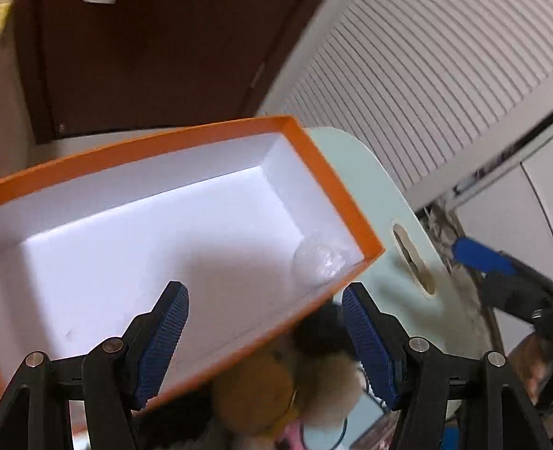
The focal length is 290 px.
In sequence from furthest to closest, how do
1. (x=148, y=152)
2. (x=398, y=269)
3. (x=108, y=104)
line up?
1. (x=108, y=104)
2. (x=398, y=269)
3. (x=148, y=152)

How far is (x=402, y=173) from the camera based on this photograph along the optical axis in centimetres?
62.0

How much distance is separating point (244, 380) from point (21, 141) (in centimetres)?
87.1

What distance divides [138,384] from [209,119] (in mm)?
1039

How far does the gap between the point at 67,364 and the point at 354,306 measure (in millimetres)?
101

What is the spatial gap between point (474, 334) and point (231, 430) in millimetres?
349

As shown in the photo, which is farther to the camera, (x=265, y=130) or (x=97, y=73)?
(x=97, y=73)

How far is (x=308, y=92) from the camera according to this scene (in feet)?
2.719

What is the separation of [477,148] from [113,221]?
1.960 feet

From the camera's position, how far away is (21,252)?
137 millimetres

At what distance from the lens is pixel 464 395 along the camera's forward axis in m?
0.060

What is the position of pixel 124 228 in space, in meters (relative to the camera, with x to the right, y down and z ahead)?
(-0.108, 0.003, 0.184)

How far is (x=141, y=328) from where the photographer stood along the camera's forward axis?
79 millimetres

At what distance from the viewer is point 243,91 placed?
2.994ft

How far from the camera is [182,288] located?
10.5 cm

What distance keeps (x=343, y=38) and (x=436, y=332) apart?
0.744 metres

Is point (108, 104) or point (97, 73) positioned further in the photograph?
point (108, 104)

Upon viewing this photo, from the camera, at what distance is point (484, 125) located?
16.87 inches

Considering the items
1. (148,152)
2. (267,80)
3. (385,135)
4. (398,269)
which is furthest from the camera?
(267,80)

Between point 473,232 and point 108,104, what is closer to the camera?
point 473,232

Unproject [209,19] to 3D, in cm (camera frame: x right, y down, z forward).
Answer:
(-17.0, -53.5, 59.6)

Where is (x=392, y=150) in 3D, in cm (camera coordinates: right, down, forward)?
(27.9, -17.4, 63.3)

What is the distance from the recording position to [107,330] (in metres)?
0.150
